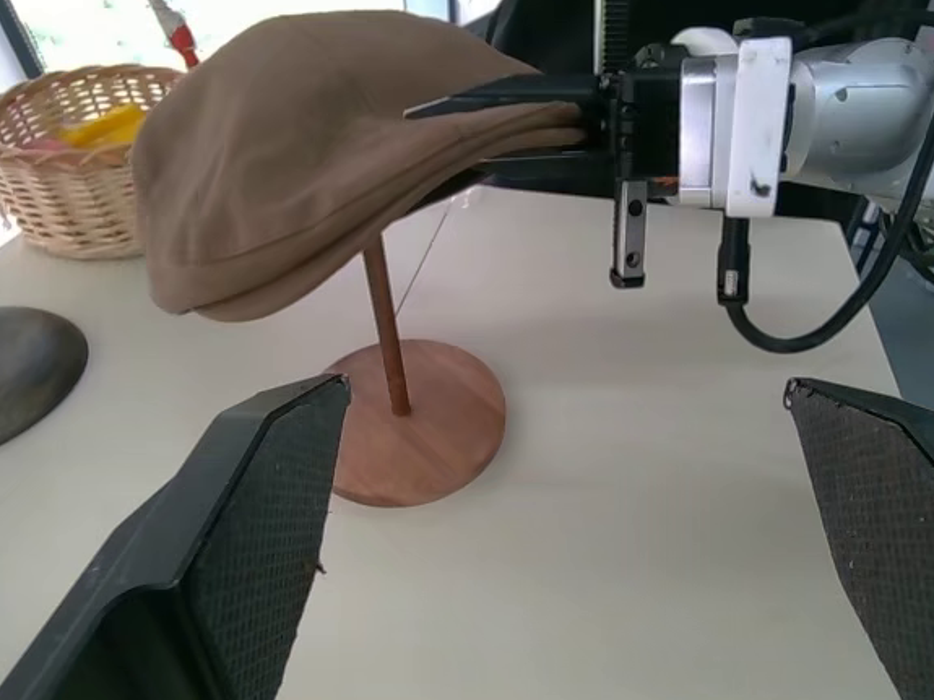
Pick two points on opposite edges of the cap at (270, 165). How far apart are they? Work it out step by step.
Physical size: about 17.4 cm
Endpoints: (141, 239), (484, 44)
Size in the image = sqrt((484 - 141)^2 + (239 - 44)^2) = 395 px
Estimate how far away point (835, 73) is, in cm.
24.1
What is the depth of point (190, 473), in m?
0.069
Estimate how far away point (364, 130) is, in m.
0.254
